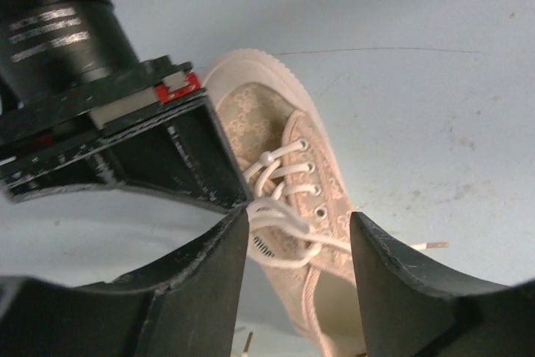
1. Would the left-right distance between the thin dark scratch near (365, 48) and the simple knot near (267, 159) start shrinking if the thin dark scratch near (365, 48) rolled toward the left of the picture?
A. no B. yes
B. yes
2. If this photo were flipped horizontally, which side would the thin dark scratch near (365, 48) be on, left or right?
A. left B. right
A. left
